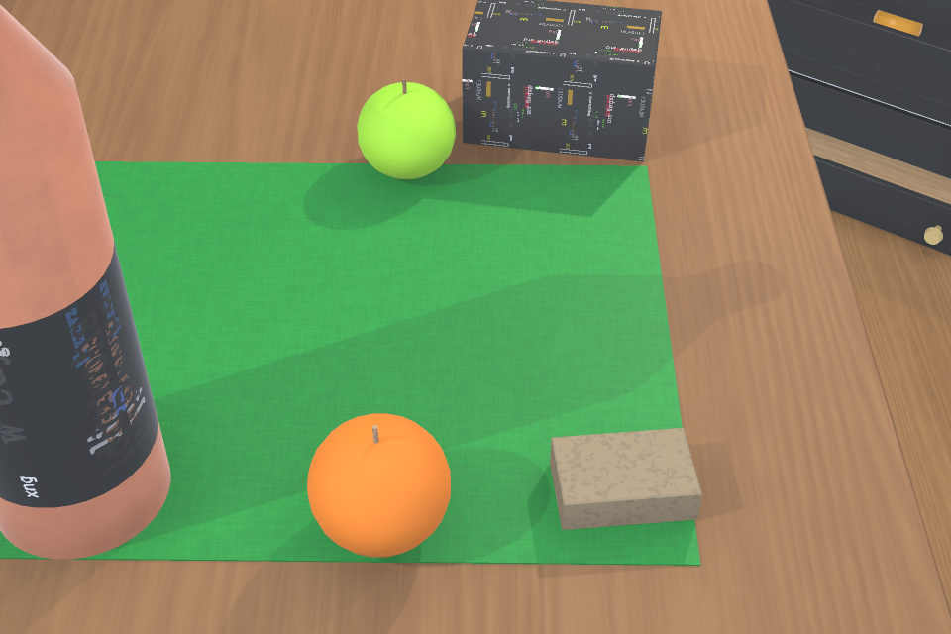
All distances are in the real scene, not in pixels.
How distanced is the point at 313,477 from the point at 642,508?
16.0 cm

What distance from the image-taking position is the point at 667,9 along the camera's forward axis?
3.291ft

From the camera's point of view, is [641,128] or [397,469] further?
[641,128]

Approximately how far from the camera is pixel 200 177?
85.3 cm

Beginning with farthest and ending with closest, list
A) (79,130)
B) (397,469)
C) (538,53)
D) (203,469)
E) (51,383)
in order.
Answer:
(538,53) > (203,469) > (397,469) > (51,383) > (79,130)

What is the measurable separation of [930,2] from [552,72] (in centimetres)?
117.8

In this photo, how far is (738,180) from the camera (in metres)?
0.853

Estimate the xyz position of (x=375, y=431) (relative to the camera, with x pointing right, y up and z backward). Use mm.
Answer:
(-45, -52, -604)

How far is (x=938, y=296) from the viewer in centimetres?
199.3

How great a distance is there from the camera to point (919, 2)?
1.829 m

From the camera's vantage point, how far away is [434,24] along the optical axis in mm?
987

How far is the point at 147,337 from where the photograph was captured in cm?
74.8

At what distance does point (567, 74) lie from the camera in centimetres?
83.0

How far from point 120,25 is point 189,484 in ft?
1.480

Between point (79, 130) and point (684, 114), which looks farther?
point (684, 114)

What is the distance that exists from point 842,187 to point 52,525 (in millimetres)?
1689

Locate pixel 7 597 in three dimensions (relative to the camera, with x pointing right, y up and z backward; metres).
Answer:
(-0.220, -0.132, -0.624)
